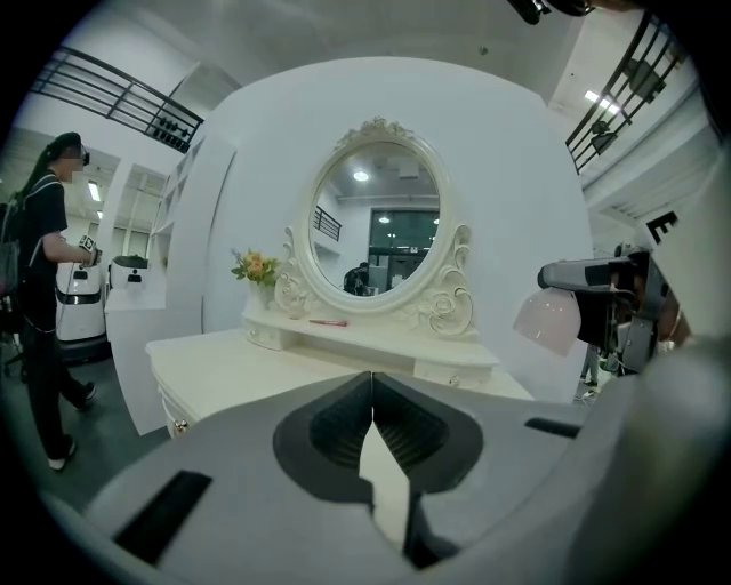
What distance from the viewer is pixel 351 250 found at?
567 millimetres

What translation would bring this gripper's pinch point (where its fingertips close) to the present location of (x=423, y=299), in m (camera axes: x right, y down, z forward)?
(0.145, -0.028, 0.344)

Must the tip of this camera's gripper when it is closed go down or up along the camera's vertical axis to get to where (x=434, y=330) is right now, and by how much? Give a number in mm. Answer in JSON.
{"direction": "down", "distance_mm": 53}

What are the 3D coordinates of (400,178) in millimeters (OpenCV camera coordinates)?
(113, -376, 514)

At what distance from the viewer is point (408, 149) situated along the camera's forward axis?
0.480 m

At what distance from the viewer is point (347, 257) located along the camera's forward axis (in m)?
0.569

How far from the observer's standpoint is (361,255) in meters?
0.555

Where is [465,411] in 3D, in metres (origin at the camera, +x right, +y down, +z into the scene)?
(0.041, 0.050, 0.057)

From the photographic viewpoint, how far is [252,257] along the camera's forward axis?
0.547 m

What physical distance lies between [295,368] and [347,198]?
572 mm

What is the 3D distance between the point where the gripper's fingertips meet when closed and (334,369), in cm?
34.4

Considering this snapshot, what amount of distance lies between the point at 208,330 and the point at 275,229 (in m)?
0.793

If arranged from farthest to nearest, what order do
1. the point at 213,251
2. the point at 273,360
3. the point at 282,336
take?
the point at 213,251
the point at 282,336
the point at 273,360

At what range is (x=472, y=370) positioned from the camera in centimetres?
30.2

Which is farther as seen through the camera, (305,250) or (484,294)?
(305,250)

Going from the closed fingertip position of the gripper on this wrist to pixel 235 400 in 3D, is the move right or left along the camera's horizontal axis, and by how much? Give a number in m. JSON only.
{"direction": "left", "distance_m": 0.233}

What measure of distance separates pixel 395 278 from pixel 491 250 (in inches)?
11.77

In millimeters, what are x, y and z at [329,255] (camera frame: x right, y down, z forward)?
(-130, -124, 589)

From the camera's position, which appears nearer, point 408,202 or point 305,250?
point 408,202

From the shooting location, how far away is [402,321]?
470 millimetres

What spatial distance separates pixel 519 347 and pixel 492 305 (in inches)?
6.21

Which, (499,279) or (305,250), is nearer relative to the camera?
(499,279)

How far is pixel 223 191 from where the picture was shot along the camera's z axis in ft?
2.761

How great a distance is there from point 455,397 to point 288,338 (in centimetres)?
51.2

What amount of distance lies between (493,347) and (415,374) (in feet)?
0.897

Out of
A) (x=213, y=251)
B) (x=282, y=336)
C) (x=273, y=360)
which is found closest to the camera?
(x=273, y=360)

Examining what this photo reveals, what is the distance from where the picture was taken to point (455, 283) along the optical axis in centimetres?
42.9
